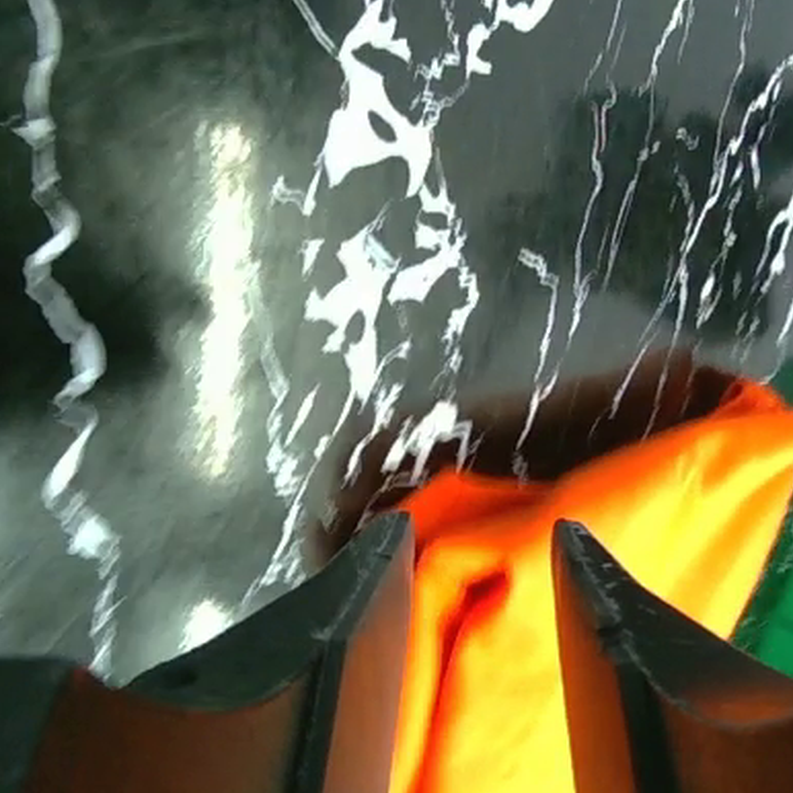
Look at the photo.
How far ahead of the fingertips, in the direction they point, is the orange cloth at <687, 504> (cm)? around 8 cm
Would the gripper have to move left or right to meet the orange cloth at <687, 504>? right
